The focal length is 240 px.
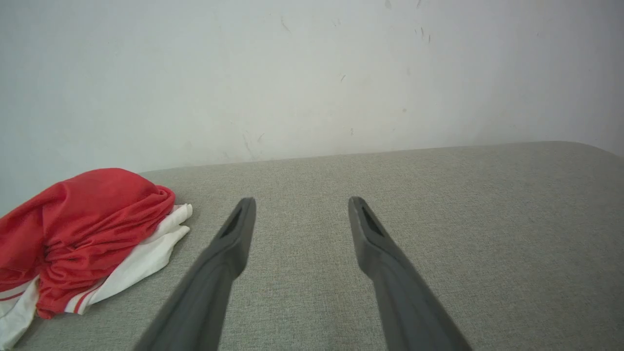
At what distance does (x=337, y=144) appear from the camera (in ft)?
2.04

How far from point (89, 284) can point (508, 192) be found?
1.723 feet

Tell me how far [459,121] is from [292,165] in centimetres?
46.2

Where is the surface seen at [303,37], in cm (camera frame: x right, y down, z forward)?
(-1.4, -26.6, 48.3)

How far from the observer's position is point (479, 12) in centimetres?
47.7

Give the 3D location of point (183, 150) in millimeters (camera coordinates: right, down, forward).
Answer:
(-321, -46, 601)

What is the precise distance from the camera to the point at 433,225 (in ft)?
0.95

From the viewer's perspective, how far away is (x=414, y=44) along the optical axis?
0.50 meters

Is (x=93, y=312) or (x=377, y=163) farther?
(x=377, y=163)

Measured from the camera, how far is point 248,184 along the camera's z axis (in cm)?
39.2

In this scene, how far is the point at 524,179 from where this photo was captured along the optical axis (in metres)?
0.37

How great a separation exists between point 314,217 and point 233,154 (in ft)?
1.26

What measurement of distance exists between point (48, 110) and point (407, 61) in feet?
2.69

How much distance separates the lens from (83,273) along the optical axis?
0.22 meters

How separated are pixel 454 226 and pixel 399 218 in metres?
0.06

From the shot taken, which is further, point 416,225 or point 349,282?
point 416,225

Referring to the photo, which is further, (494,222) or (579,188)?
(579,188)

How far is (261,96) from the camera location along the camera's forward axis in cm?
54.2

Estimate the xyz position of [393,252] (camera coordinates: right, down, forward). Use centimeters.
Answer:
(2.5, 2.6, 7.4)

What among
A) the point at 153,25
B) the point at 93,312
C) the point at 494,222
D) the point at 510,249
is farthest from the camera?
the point at 153,25

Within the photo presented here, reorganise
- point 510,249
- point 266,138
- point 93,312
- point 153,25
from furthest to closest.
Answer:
point 266,138 → point 153,25 → point 510,249 → point 93,312

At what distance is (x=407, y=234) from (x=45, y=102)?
0.78 metres

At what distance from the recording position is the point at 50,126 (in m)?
0.54
